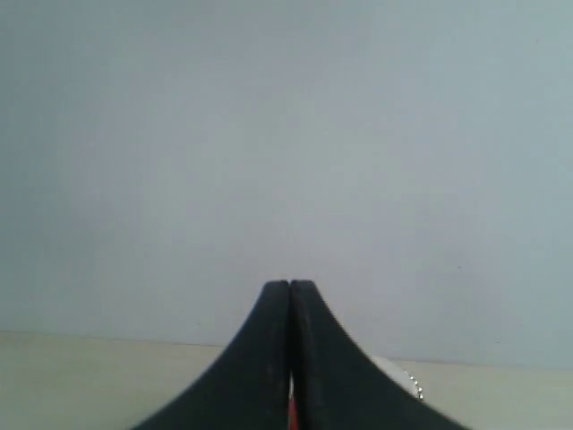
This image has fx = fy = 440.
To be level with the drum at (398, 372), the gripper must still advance 10.7in.
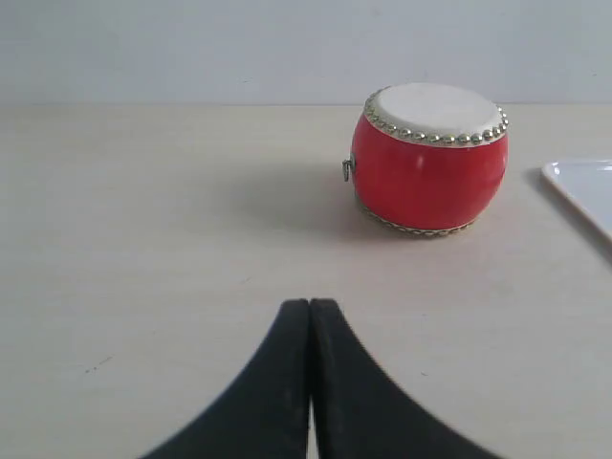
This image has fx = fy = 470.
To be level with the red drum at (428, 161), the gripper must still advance 10.4in.
